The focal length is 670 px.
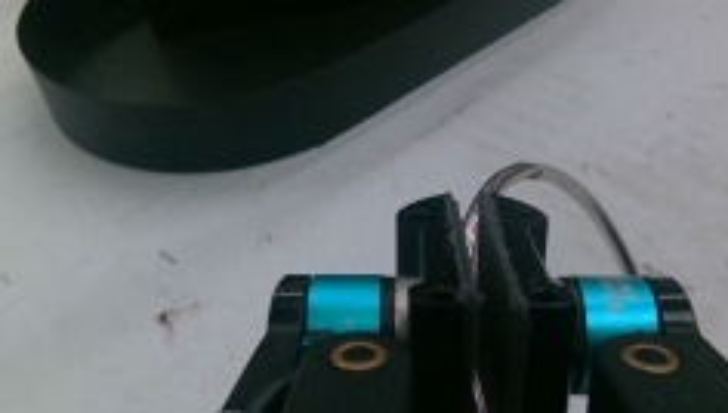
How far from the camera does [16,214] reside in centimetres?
23.9

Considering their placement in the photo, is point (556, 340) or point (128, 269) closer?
point (556, 340)

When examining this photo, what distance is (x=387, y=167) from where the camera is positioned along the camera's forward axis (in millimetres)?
241

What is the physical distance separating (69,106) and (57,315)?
78 millimetres

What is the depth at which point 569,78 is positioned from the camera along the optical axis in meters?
0.274

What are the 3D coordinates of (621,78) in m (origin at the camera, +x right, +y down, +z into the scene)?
(0.106, -0.052, 0.271)

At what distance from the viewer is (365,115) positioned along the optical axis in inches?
10.27

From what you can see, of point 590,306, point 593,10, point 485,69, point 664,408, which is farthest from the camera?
point 593,10

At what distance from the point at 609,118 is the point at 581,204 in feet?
0.183

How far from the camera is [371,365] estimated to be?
0.071m

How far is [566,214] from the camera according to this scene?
217 mm

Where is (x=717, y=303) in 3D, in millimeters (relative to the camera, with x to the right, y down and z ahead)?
(103, 28, 187)

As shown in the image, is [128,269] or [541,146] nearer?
[128,269]

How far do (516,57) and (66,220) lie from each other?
188 mm

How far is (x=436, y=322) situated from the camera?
0.082 metres

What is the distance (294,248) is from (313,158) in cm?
4.4

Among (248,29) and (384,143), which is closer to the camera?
(384,143)

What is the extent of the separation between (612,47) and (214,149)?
17.5cm

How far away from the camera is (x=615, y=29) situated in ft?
0.980

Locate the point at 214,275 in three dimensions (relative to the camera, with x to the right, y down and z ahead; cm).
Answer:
(-4.6, 2.2, 21.1)

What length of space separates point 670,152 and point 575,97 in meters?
0.045

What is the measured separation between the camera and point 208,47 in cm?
30.9

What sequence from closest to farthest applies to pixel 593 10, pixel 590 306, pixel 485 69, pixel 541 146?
pixel 590 306
pixel 541 146
pixel 485 69
pixel 593 10
